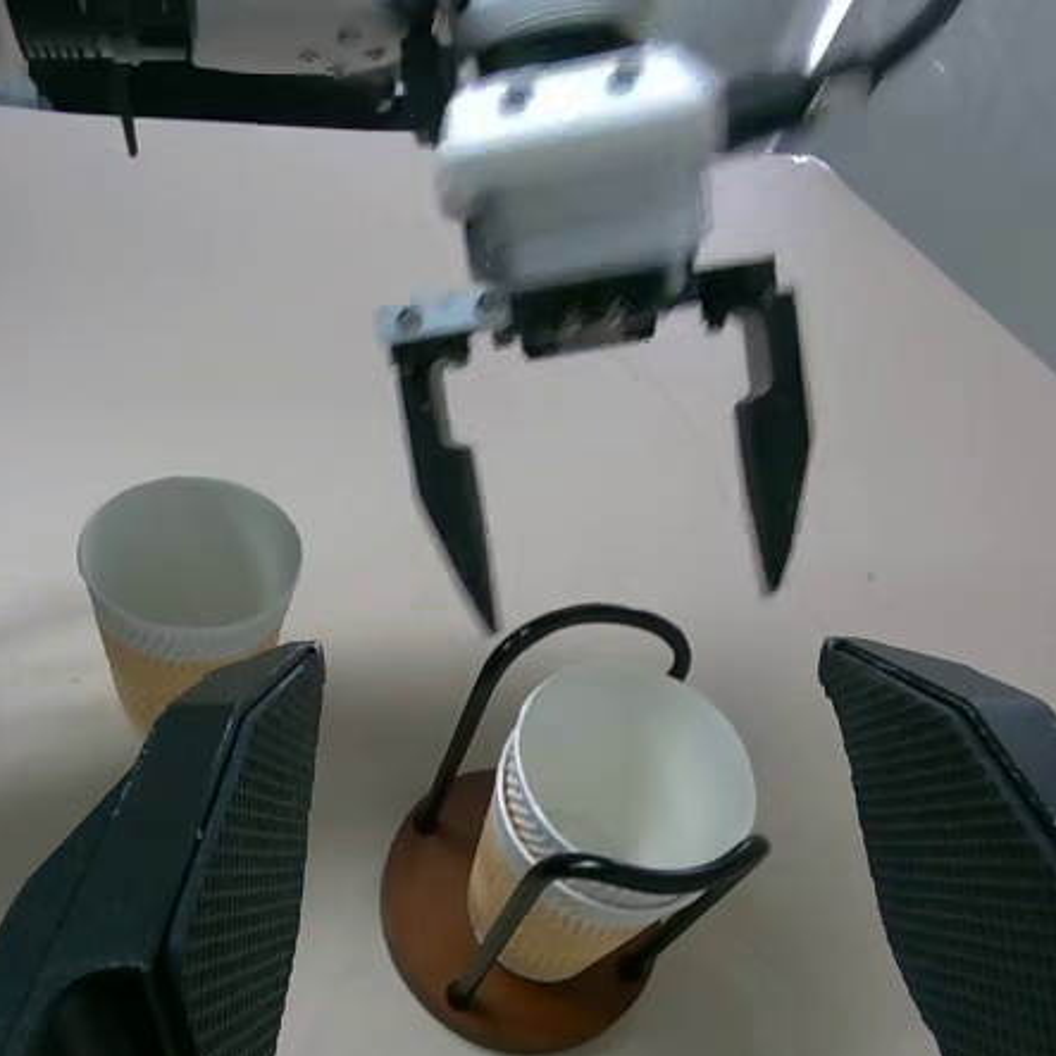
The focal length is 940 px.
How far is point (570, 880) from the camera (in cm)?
25.3
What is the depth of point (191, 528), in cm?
34.6
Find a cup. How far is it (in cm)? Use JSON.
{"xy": [187, 558], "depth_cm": 35.2}
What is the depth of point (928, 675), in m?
0.086
